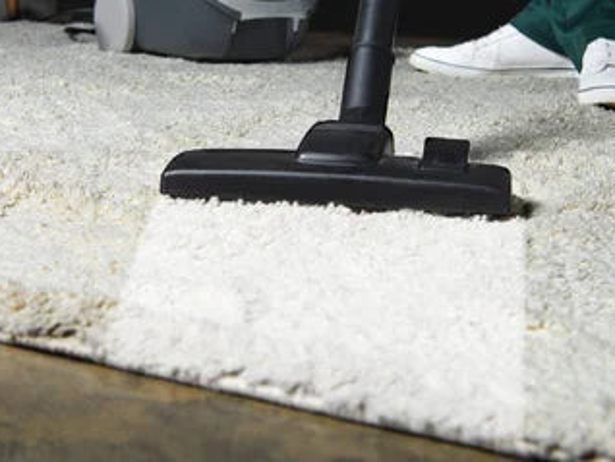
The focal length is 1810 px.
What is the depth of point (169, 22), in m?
3.070
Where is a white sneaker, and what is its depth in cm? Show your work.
Position in the image: (494, 57)
Edge pixels: (410, 57), (567, 58)
Size in pixels = √((567 - 410)² + (58 - 57)²) = 157 px
Physical size ≈ 25.2 cm
Depth = focal length × physical size / size in pixels = 1810 × 25.2 / 157 = 290.5 cm
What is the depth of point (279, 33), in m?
3.085
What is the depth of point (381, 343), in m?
1.715
